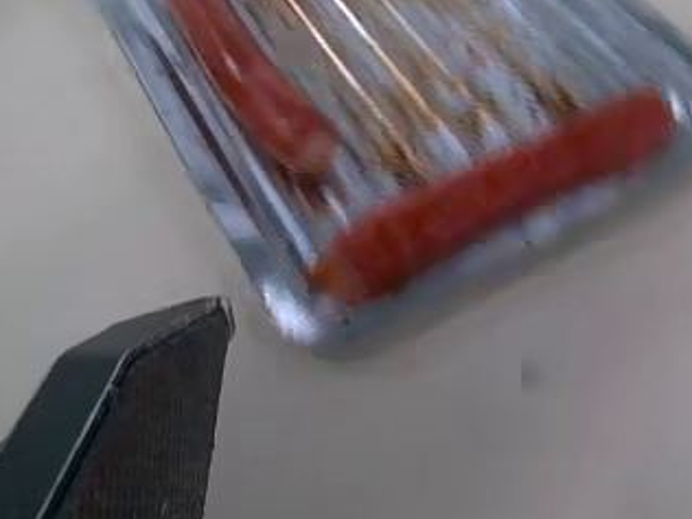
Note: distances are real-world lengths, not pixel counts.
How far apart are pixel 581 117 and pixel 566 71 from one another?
0.091 feet

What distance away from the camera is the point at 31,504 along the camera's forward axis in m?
0.062

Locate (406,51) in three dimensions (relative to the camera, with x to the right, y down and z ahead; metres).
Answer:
(0.019, -0.064, 0.265)

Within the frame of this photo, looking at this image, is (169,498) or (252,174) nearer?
(169,498)

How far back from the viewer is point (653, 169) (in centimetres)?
23.1

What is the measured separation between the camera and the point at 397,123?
24.7 cm

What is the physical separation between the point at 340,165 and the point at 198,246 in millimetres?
45

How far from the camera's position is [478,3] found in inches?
10.90

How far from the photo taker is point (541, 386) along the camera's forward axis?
0.194m

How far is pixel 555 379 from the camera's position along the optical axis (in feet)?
0.639

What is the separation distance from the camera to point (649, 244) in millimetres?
216

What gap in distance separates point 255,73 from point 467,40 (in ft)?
0.217

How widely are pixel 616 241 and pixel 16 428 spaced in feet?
0.578

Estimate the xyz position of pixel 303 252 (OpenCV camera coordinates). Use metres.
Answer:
(-0.010, -0.002, 0.222)

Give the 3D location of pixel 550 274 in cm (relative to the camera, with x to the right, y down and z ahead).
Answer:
(5.1, 0.4, 21.3)

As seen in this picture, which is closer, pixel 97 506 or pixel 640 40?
pixel 97 506

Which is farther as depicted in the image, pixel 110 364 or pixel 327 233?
pixel 327 233

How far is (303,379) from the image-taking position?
200 millimetres

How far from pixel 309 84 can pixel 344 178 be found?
38 millimetres

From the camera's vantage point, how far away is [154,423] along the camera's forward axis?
0.078m
